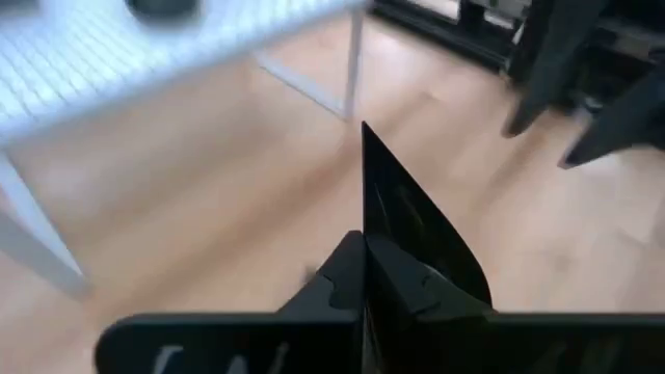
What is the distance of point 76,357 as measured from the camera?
21.9 cm

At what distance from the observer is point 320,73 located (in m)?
0.455

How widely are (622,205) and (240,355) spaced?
0.422m

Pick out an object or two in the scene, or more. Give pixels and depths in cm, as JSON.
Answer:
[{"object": "glossy black mini plate", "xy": [417, 224], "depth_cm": 12.1}]

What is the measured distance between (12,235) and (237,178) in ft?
0.564

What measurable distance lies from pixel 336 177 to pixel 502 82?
0.986 ft

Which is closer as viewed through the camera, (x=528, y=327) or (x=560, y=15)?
(x=528, y=327)

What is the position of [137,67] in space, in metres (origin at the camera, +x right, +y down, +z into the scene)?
(-0.118, -0.073, 0.199)

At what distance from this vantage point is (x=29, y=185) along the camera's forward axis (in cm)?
30.6

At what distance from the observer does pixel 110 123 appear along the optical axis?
369mm

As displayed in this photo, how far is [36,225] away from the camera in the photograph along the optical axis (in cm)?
27.7

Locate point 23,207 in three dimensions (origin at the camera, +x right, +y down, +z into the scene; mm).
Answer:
(-273, 15, 291)

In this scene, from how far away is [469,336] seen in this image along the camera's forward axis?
0.040 meters

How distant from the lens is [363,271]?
7.8cm

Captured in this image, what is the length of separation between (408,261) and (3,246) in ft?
1.099

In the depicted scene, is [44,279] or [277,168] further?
[277,168]

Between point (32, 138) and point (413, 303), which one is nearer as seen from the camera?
point (413, 303)

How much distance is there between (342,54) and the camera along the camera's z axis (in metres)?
0.491
